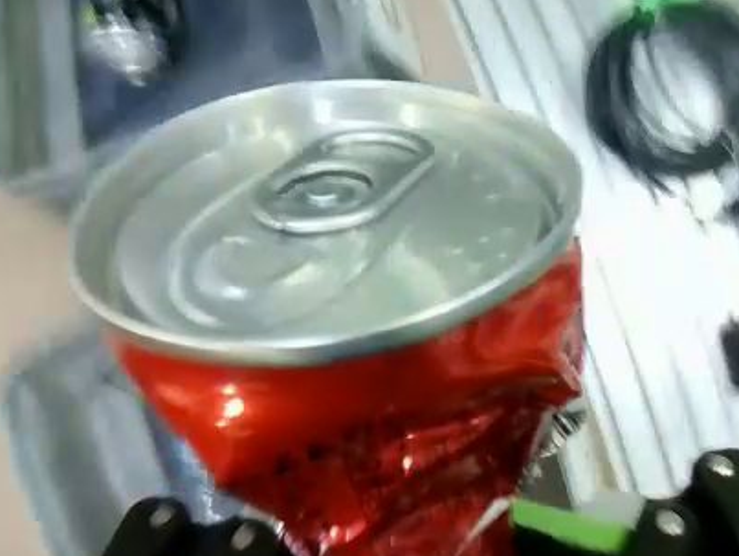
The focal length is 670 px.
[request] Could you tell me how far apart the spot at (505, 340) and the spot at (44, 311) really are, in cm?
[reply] around 36.2 cm
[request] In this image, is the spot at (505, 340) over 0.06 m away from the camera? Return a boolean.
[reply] true
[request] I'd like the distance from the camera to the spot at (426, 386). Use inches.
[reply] around 4.1 in
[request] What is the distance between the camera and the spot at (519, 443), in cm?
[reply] around 10.5 cm
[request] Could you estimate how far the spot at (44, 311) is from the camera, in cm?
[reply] around 38.7 cm
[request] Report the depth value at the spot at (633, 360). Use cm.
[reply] around 47.5 cm
